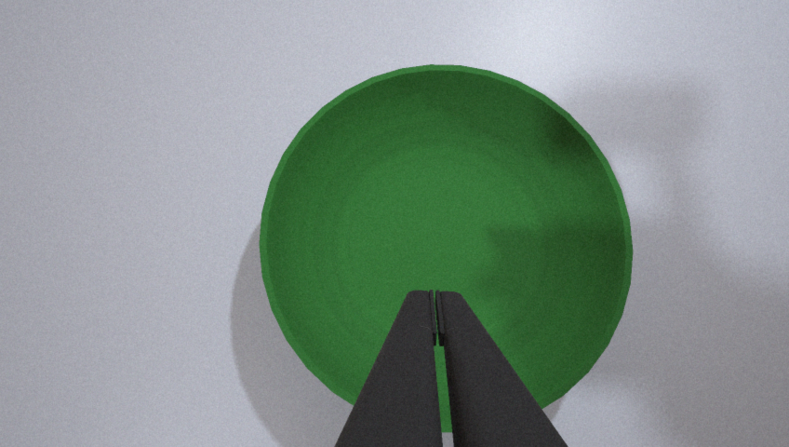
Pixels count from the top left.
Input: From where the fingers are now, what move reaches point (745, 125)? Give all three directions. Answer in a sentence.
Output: The arm brings its fingertips to point (745, 125) by translating the gripper 17.2 cm right, 2.4 cm up and 13.1 cm forward.
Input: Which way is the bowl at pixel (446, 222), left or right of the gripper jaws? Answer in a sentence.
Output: To bring the tool in line with the bowl, nudge it right.
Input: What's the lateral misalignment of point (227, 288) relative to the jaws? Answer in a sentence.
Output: Centering the tool tip on point (227, 288) calls for a sideways translation of 9.4 cm left.
